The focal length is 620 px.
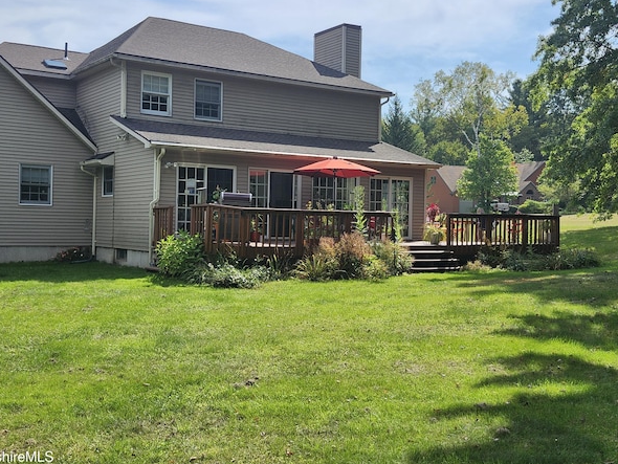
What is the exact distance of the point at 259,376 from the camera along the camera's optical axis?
5822mm

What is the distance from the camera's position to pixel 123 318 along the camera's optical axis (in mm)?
8189

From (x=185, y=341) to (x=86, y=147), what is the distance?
41.4 feet

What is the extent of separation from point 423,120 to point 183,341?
215 ft

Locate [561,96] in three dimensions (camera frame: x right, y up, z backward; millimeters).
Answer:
(26502, 14164, -65205)

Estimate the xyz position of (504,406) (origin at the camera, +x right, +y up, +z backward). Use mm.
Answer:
(1556, -1394, -4966)

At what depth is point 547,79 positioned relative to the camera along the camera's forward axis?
768 inches

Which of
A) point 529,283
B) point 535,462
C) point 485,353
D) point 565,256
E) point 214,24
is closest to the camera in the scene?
point 535,462

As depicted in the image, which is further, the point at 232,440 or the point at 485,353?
the point at 485,353

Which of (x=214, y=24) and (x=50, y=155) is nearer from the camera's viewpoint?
(x=50, y=155)

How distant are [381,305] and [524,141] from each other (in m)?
63.4

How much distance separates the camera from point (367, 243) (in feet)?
45.6

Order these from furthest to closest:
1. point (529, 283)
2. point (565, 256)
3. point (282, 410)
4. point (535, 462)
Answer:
point (565, 256), point (529, 283), point (282, 410), point (535, 462)

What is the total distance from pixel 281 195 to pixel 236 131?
2.46m

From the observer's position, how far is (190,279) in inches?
475

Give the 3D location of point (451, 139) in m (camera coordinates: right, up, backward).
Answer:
(15.90, 10.26, -69.07)

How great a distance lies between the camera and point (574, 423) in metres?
4.61

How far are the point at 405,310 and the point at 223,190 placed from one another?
886 centimetres

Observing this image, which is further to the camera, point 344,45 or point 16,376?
point 344,45

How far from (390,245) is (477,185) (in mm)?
29184

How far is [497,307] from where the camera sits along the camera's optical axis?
9.17 metres

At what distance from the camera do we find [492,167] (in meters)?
41.4

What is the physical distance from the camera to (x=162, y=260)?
511 inches
